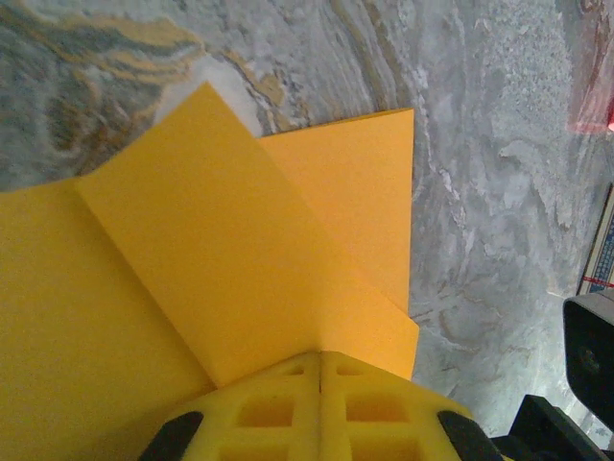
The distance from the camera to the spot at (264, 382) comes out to 7.4 centimetres.
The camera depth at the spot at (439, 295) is 13.0 centimetres.
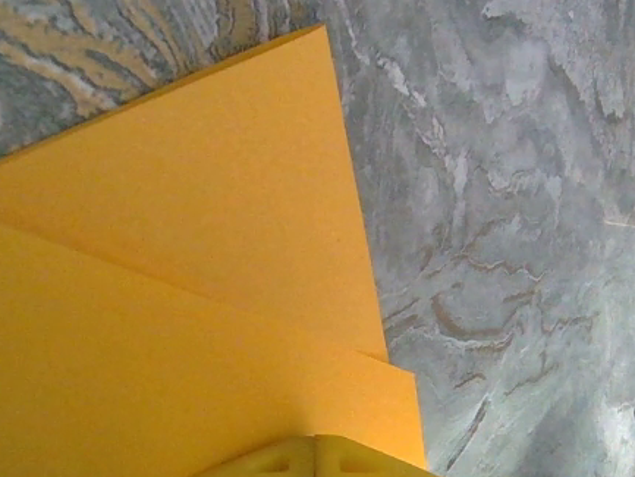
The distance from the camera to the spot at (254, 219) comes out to 7.7 centimetres.
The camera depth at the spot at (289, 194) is 8.1 centimetres.
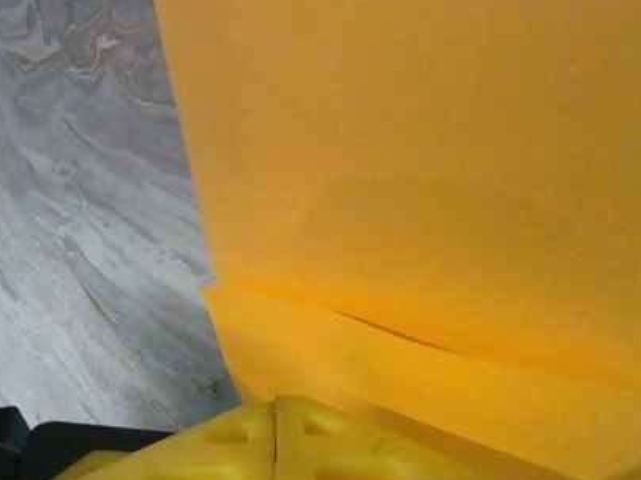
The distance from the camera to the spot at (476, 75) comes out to 7.7 centimetres.
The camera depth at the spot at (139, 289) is 17.1 centimetres.
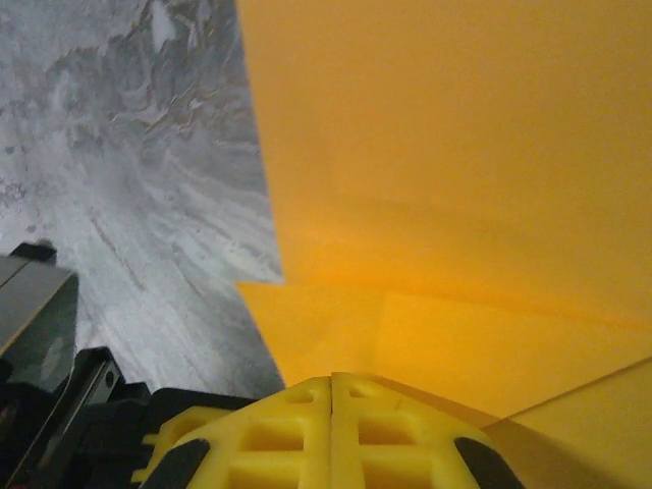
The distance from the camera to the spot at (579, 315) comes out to 6.8 centimetres.
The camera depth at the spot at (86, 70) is 24.2 centimetres.
